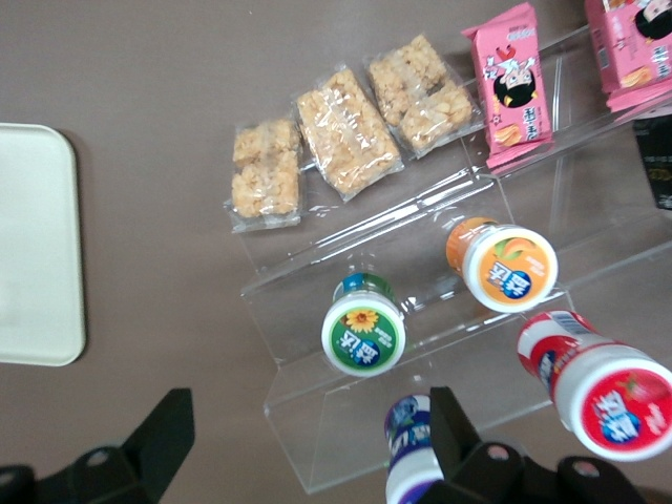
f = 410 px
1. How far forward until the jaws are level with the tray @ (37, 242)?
The tray @ (37, 242): 0.29 m.
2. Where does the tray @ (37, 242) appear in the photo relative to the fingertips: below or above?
The tray @ (37, 242) appears above the fingertips in the photo.
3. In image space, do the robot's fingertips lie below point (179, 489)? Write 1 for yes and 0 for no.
0.
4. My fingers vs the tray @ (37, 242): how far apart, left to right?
I'd say 0.33 m to the left.
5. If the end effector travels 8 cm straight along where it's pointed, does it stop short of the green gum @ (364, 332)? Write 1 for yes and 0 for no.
1
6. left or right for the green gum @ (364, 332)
Right!
